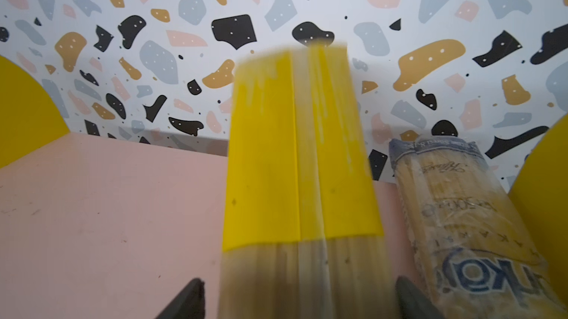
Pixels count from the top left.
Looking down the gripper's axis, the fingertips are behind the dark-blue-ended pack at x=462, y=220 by 2.1 inches.
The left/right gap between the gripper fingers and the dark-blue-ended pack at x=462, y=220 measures 3.9 inches to the right.
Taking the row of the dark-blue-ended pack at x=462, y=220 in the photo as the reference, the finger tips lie below it.
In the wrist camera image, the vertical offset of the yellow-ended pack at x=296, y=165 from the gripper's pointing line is 1.0 inches up.
